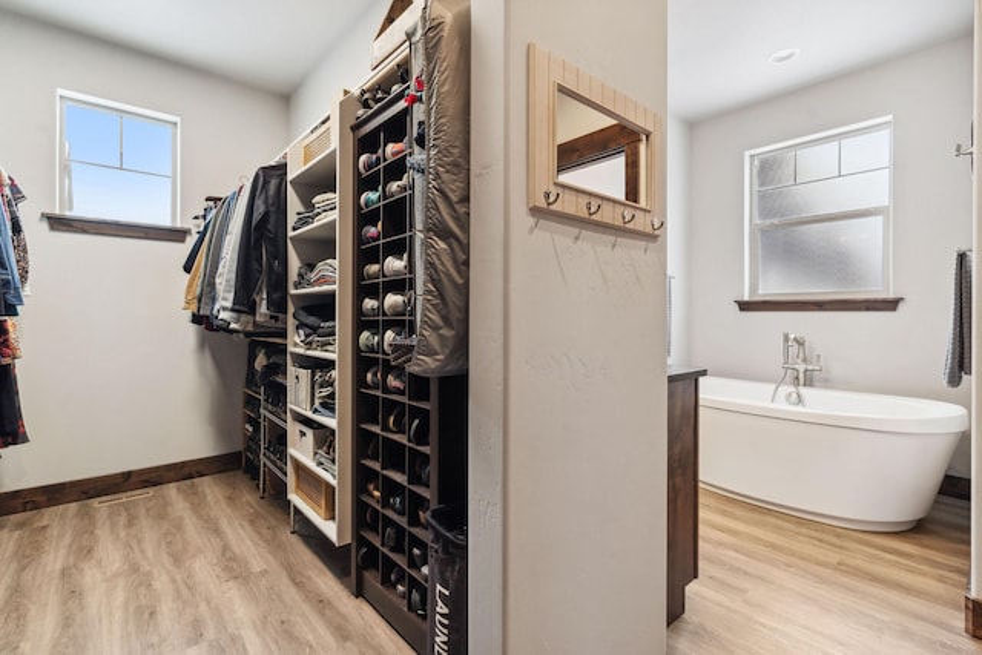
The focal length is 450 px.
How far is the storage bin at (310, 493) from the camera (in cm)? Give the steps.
Edge pixels: (293, 458), (333, 519)
Actual span: about 33.5 cm
Span in the image = sqrt((333 - 293)^2 + (519 - 458)^2) = 73 px
Distance from the camera = focal length * actual span / span in the image = 450 * 33.5 / 73 = 206.5 cm
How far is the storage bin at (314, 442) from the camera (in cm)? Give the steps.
Edge pixels: (289, 440), (334, 440)
Actual span: about 20.6 cm
Span in the image = 334 - 289 = 45 px
Distance from the camera = focal length * actual span / span in the image = 450 * 20.6 / 45 = 206.0 cm
